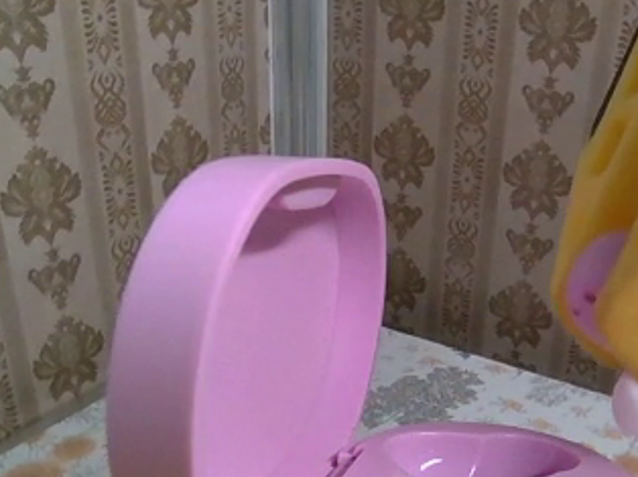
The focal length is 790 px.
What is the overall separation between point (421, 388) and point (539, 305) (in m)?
0.16

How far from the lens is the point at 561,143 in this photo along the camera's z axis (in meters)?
0.69

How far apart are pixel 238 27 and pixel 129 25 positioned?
0.415 feet

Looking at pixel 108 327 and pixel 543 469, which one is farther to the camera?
pixel 108 327

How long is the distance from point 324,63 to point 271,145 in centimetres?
9.8

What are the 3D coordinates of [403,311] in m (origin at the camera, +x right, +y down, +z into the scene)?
(0.091, 0.079, 0.849)

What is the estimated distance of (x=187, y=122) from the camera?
74.3 cm

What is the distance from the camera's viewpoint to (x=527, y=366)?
2.538ft

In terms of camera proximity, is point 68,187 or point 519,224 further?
point 519,224

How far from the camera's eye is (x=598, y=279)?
101 mm

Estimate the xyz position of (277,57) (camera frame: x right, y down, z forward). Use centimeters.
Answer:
(-3.7, -17.3, 81.3)

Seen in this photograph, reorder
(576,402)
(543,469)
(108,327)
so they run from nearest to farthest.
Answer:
(543,469), (576,402), (108,327)

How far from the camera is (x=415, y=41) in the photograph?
0.75 m

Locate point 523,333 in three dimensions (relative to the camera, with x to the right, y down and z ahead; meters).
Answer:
(0.203, 0.094, 0.767)

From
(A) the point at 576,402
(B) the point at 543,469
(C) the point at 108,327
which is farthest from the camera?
(C) the point at 108,327

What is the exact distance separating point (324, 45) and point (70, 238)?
12.14 inches

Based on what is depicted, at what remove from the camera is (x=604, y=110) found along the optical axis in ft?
0.41

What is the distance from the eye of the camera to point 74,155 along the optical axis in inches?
25.69

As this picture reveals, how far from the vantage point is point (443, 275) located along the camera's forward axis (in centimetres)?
80.4

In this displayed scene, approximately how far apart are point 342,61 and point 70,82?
10.72 inches

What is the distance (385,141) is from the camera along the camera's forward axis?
0.80m

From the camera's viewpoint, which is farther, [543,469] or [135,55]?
[135,55]

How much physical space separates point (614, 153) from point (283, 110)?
0.73 meters
